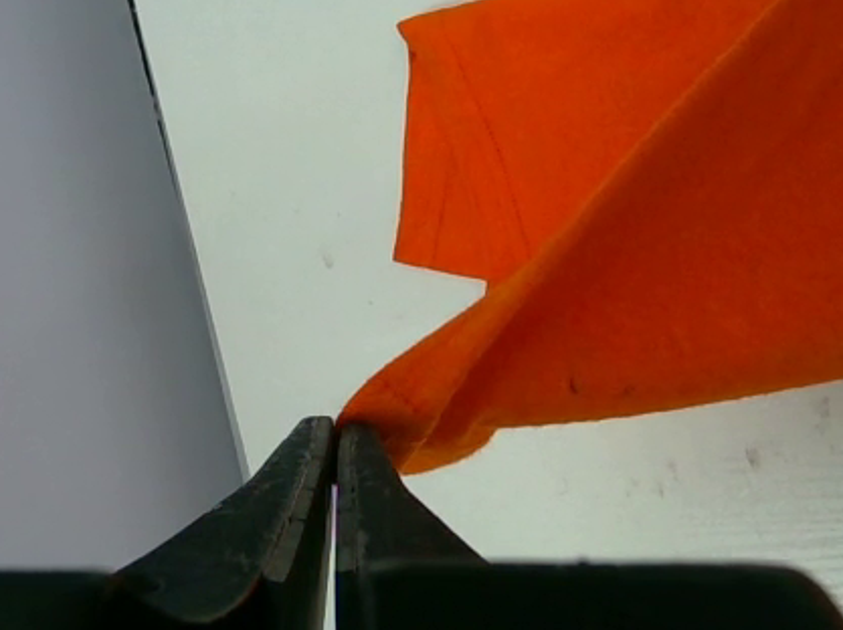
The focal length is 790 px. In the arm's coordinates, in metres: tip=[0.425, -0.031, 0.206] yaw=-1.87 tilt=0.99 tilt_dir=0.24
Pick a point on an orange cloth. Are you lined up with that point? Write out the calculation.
Orange cloth: pixel (720, 160)
Going straight down, the gripper lands at: (539, 386)
Gap right in the image ≈ 0.031 m
Gap up in the image ≈ 0.064 m
Image right, in the arm's axes = (cos(yaw), sin(yaw)) = (cos(-1.87), sin(-1.87)) = (-0.295, -0.956)
Image up, in the arm's axes = (-sin(yaw), cos(yaw)) = (0.956, -0.295)
Move = gap right × image right + gap up × image up = 0.031 × (-0.295, -0.956) + 0.064 × (0.956, -0.295) = (0.052, -0.049) m
Target = tip + move = (0.425, -0.031) + (0.052, -0.049) = (0.477, -0.080) m
Length of the move = √(0.052² + (-0.049)²) = 0.071 m
Lined up (within 0.02 m)? 0.071 ≥ 0.02, so no
